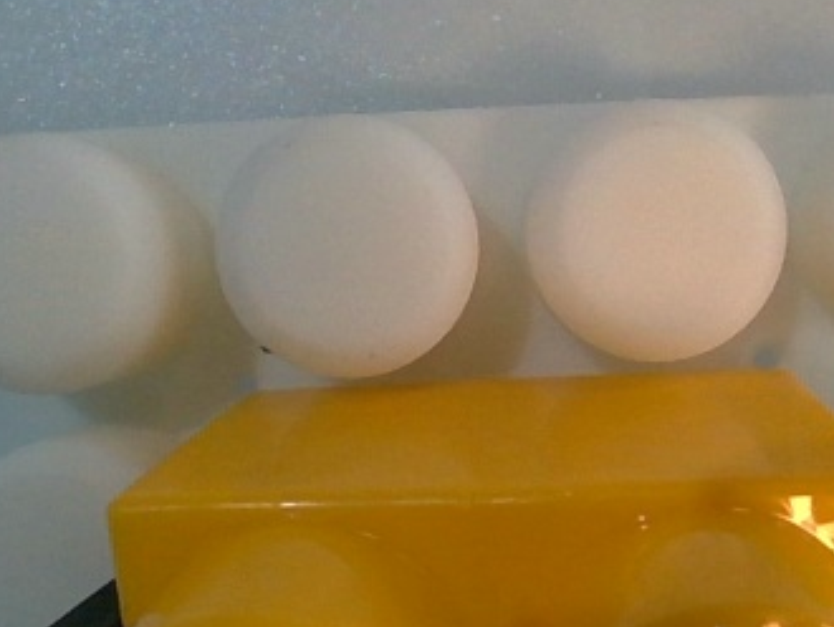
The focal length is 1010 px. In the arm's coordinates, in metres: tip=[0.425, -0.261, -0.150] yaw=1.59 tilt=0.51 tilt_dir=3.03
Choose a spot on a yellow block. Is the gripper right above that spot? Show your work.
Yellow block: pixel (501, 595)
Going straight down, the gripper lands at: (600, 590)
Offset right in the image: about -0.012 m
Offset up in the image: about 0.005 m
Image right, in the arm's axes = (cos(yaw), sin(yaw)) = (cos(1.59), sin(1.59)) = (-0.019, 1.000)
Image up, in the arm's axes = (-sin(yaw), cos(yaw)) = (-1.000, -0.019)
Move = offset right * image right + offset up * image up = -0.012 * (-0.019, 1.000) + 0.005 * (-1.000, -0.019) = (-0.005, -0.012) m
Goal = tip + move = (0.425, -0.261) + (-0.005, -0.012) = (0.420, -0.273) m
Length of the move = sqrt((-0.005)^2 + (-0.012)^2) = 0.013 m
Lined up (within 0.02 m)? 0.013 < 0.02, so yes
